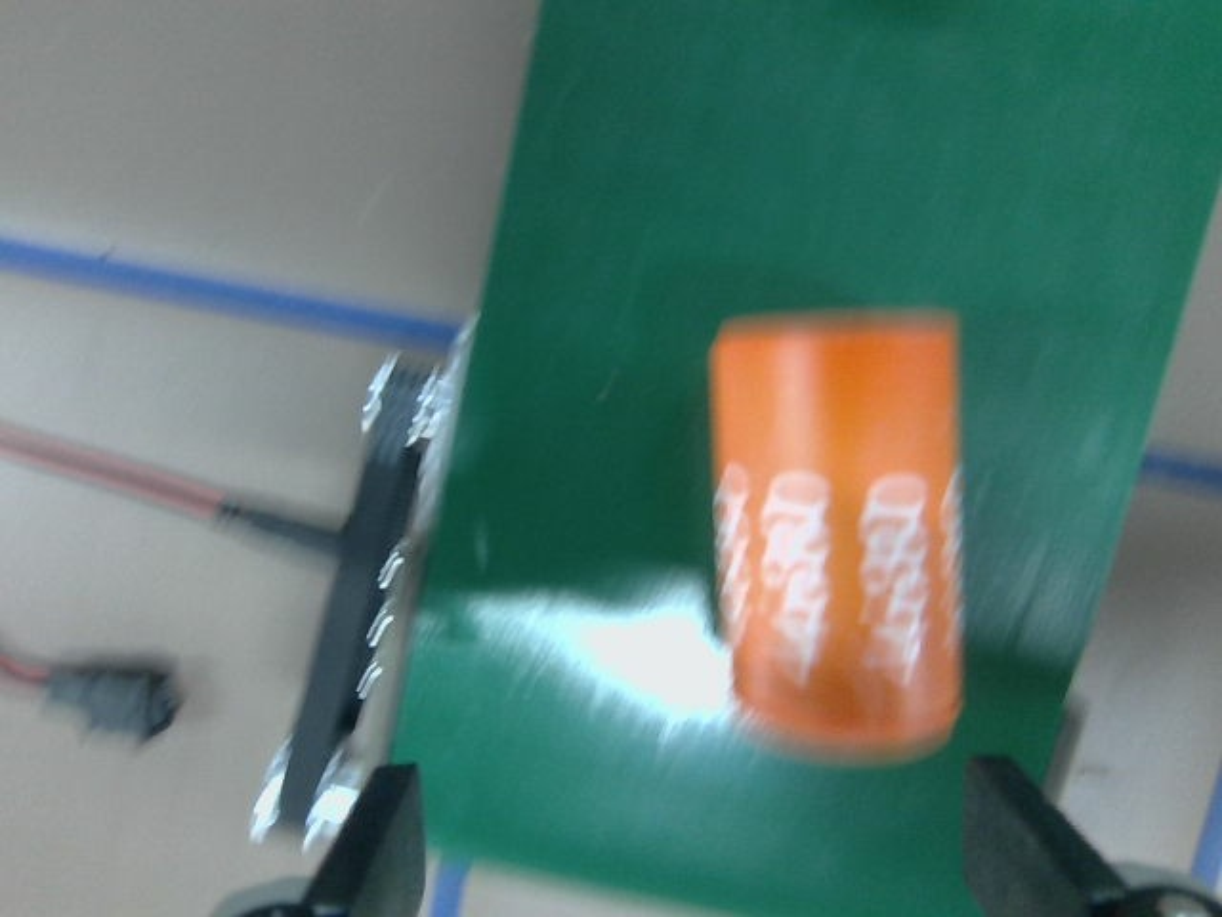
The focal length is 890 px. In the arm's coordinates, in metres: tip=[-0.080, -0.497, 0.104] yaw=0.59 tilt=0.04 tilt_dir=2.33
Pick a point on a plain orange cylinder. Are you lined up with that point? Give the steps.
Plain orange cylinder: at (833, 402)
Going straight down, the gripper lands at: (673, 700)
Gap right in the picture ≈ 0.027 m
Gap up in the picture ≈ 0.067 m
Picture right, in the arm's axes = (cos(yaw), sin(yaw)) = (cos(0.59), sin(0.59)) = (0.831, 0.556)
Picture up, in the arm's axes = (-sin(yaw), cos(yaw)) = (-0.556, 0.831)
Move = gap right · picture right + gap up · picture up = 0.027 · (0.831, 0.556) + 0.067 · (-0.556, 0.831) = (-0.015, 0.071) m
New position = tip + move = (-0.080, -0.497) + (-0.015, 0.071) = (-0.095, -0.426) m
Length of the move = √((-0.015)² + 0.071²) = 0.073 m
Lined up (within 0.02 m)? 0.073 ≥ 0.02, so no
